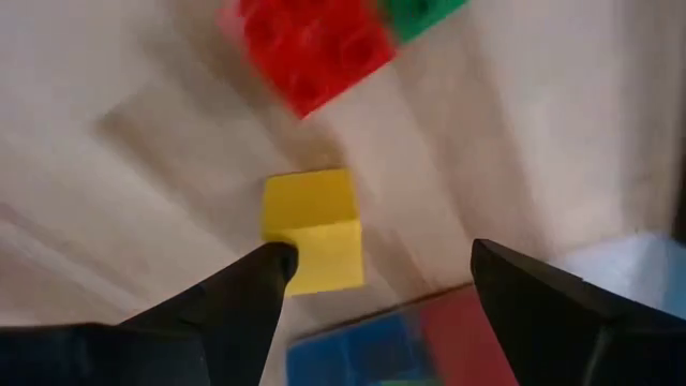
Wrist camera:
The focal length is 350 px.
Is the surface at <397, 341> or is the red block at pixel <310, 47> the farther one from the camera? surface at <397, 341>
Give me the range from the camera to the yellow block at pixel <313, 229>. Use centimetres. 10.3
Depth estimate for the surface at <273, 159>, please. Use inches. 4.4
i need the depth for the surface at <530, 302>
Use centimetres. 7.7
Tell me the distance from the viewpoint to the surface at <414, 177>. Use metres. 0.126
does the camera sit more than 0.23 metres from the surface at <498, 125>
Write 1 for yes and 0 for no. 0
